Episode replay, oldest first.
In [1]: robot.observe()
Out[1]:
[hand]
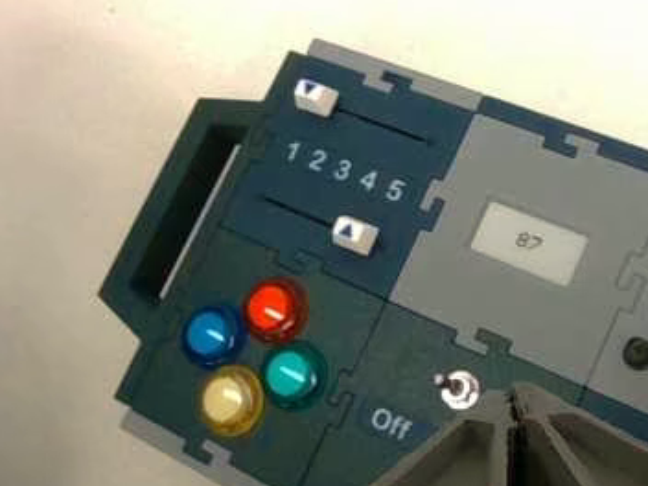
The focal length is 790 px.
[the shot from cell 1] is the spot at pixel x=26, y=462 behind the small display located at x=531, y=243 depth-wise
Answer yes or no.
Yes.
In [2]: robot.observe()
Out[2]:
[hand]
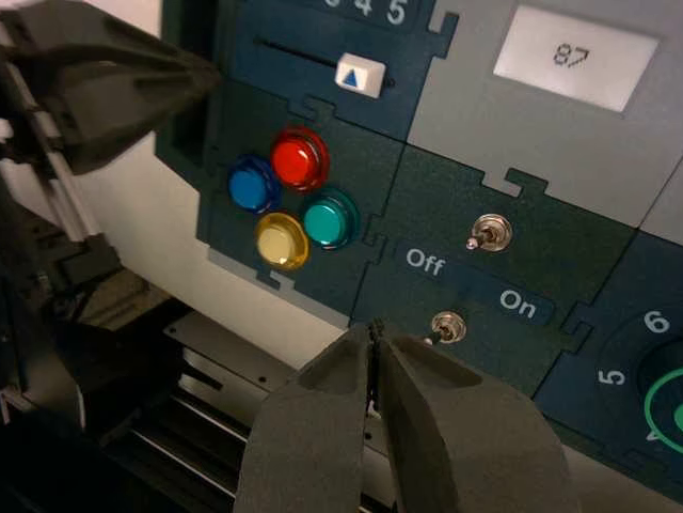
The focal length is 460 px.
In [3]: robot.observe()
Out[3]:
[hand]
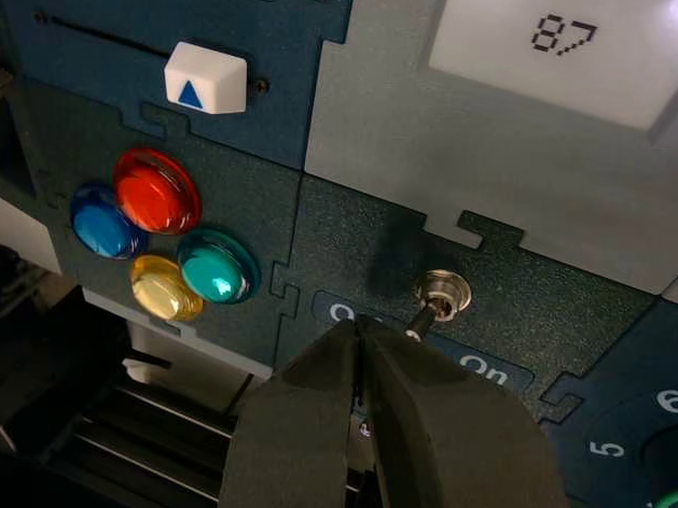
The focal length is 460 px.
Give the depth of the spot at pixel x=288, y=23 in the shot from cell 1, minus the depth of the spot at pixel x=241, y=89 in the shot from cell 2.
314 millimeters.
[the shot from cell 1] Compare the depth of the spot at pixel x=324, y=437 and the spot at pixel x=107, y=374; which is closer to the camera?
The spot at pixel x=324, y=437.
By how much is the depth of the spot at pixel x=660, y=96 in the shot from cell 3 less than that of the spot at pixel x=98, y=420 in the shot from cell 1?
421 millimeters.
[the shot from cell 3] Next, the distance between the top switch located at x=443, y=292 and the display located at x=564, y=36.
74 millimeters.
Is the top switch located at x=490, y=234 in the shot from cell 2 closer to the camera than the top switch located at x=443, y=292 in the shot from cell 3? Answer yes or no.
No.
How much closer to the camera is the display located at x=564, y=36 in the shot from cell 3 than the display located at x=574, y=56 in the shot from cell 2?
73 millimeters.
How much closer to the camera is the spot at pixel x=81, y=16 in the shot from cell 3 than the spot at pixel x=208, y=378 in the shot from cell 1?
260 millimeters.
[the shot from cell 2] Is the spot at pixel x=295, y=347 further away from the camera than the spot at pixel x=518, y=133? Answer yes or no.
Yes.
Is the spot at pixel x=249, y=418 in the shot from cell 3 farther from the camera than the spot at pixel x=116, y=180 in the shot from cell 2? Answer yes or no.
No.
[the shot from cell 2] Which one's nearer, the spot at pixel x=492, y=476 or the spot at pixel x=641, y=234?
The spot at pixel x=492, y=476.
